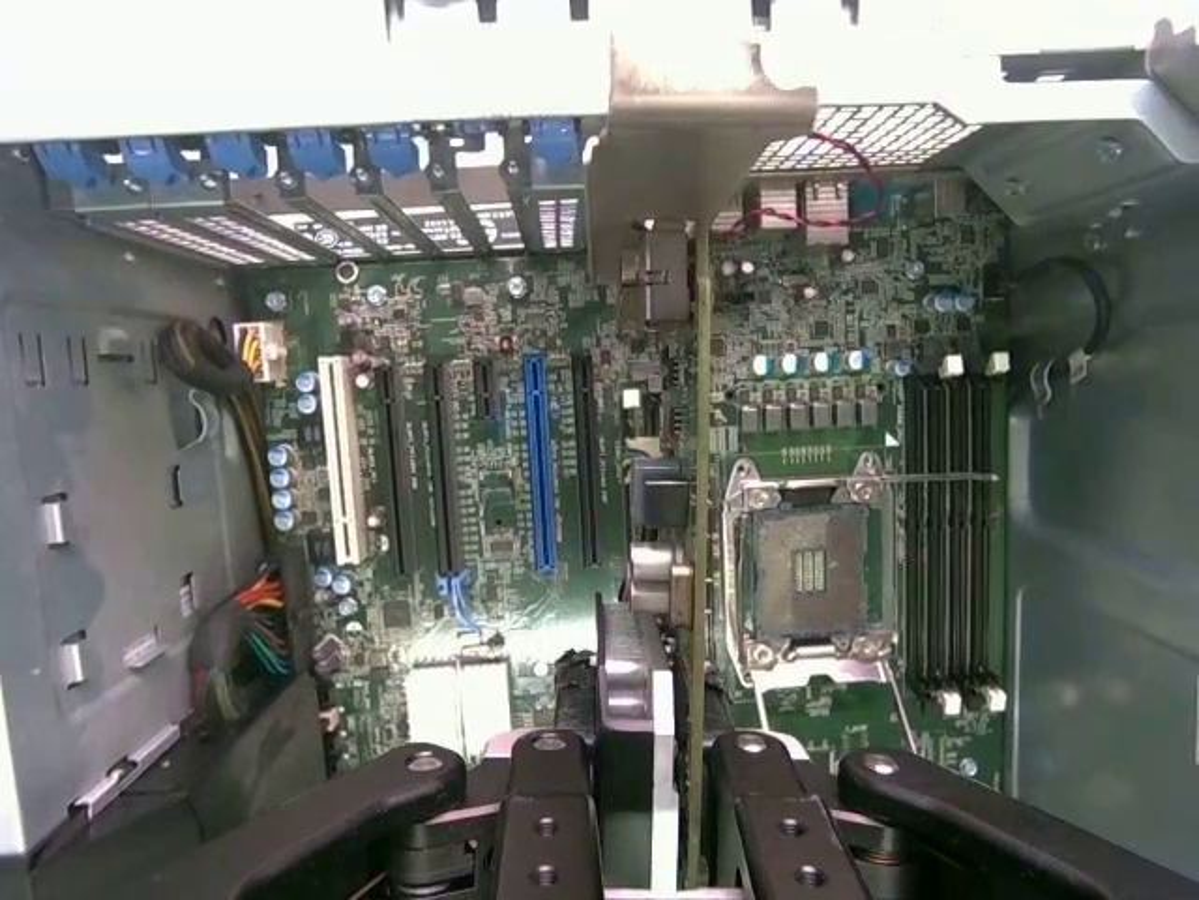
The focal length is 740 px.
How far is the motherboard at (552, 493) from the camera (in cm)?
32.0
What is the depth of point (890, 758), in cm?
10.1
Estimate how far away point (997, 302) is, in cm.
31.7
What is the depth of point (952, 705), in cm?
31.7
